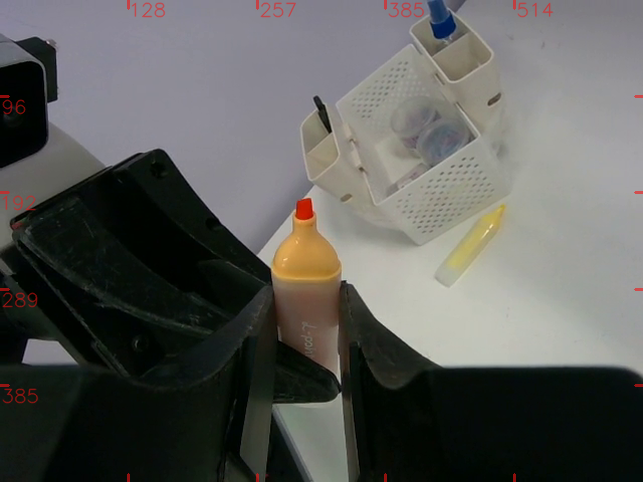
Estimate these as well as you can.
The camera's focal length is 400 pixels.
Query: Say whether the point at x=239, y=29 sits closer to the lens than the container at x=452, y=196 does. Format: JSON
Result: {"result": false}
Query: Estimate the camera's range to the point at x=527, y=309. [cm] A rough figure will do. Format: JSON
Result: {"result_cm": 37}
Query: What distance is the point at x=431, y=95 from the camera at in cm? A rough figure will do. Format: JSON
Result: {"result_cm": 48}
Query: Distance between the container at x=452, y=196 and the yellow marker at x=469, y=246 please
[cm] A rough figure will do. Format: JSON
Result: {"result_cm": 6}
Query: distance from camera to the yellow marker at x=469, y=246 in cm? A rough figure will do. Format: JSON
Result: {"result_cm": 42}
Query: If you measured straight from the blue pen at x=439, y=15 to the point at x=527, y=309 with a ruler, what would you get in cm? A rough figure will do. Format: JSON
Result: {"result_cm": 29}
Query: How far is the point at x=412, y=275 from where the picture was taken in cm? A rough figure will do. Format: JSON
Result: {"result_cm": 46}
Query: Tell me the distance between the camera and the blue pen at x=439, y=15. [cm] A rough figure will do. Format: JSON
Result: {"result_cm": 38}
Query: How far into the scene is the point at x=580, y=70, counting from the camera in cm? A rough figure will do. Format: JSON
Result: {"result_cm": 44}
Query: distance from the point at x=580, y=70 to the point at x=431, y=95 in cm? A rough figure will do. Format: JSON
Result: {"result_cm": 16}
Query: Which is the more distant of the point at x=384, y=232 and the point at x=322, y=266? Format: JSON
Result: {"result": "point at x=384, y=232"}
